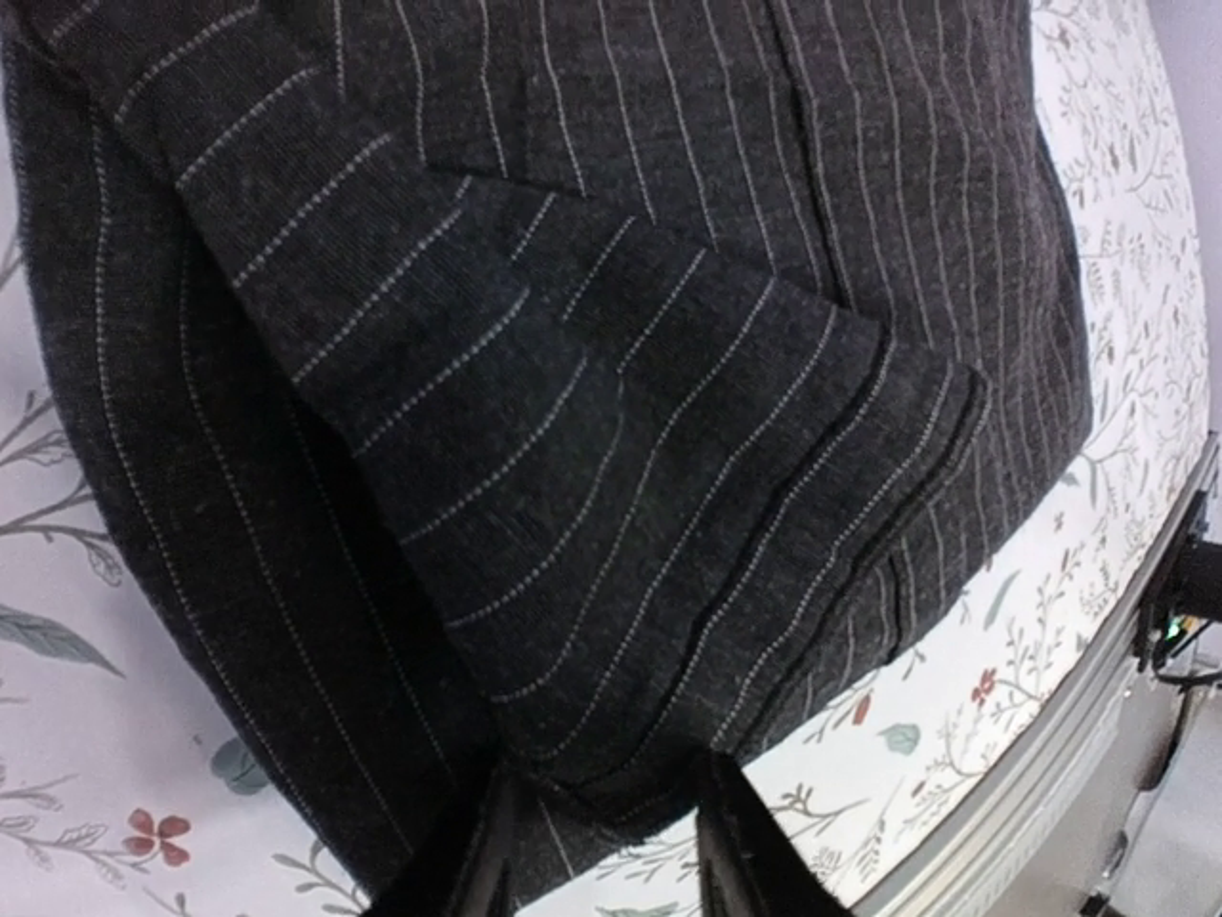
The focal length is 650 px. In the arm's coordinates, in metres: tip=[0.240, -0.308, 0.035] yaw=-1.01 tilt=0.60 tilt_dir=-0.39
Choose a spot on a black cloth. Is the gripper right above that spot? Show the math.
Black cloth: at (558, 381)
Where the gripper would land: (607, 779)
Gap right in the picture: about -0.011 m
Gap up in the picture: about 0.061 m
Picture right, in the arm's axes = (cos(yaw), sin(yaw)) = (cos(-1.01), sin(-1.01)) = (0.532, -0.847)
Picture up, in the arm's axes = (-sin(yaw), cos(yaw)) = (0.847, 0.532)
Move = gap right * picture right + gap up * picture up = -0.011 * (0.532, -0.847) + 0.061 * (0.847, 0.532) = (0.046, 0.042) m
Target = tip + move = (0.240, -0.308) + (0.046, 0.042) = (0.286, -0.266) m
Length of the move = sqrt(0.046^2 + 0.042^2) = 0.062 m
Lined up (within 0.02 m)? 0.062 >= 0.02, so no
